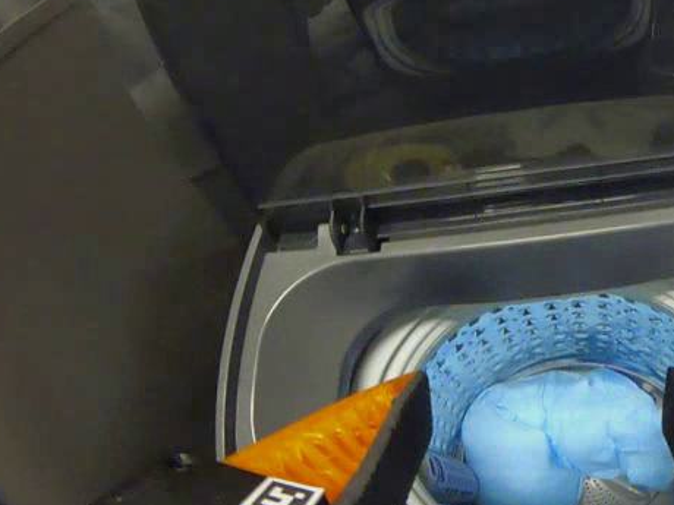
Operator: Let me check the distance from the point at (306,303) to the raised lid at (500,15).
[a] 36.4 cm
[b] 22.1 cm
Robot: [b] 22.1 cm
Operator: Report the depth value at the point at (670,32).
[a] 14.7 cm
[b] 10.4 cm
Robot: [a] 14.7 cm
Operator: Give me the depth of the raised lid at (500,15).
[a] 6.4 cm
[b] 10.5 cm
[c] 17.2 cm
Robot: [c] 17.2 cm
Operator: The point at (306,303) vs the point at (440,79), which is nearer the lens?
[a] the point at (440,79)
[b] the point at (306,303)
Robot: [a] the point at (440,79)
